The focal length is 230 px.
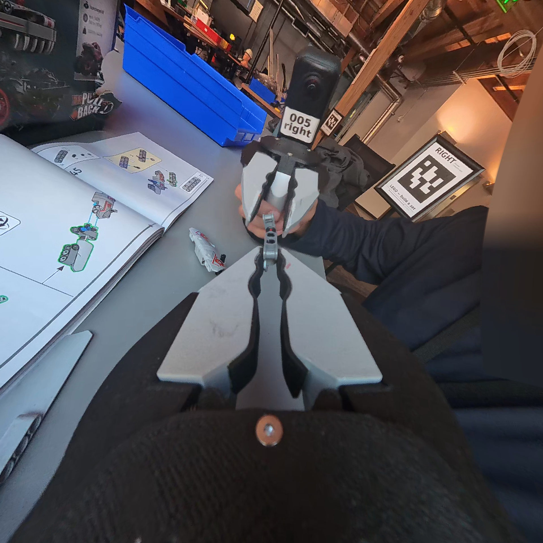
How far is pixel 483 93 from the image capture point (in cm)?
394.4

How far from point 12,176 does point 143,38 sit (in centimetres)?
50.5

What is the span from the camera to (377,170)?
126.7 cm

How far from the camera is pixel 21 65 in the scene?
6.72 inches

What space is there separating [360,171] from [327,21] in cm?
611.8

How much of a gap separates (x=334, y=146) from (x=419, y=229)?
1092 millimetres

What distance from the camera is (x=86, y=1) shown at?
19.4cm

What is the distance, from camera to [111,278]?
161mm

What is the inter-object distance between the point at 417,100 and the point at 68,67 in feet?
22.144

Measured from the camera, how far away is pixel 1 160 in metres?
0.159

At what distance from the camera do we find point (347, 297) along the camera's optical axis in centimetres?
9.4

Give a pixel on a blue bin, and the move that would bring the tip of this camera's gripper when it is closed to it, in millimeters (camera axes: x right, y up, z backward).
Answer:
(188, 82), offset (-174, 380, -323)

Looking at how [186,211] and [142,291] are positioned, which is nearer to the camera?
[142,291]

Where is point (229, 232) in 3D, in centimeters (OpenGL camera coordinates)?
(-5.7, 5.2, -30.8)

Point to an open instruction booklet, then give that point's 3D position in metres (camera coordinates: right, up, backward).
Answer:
(88, 220), at (-0.136, 0.038, -0.170)

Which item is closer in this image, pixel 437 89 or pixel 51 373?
pixel 51 373

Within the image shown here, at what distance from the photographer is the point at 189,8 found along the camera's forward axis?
4.142 metres

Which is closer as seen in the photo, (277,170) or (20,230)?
(20,230)

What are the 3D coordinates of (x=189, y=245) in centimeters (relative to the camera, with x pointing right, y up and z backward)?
(-8.9, 2.8, -24.6)

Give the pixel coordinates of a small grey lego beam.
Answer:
(269, 243)
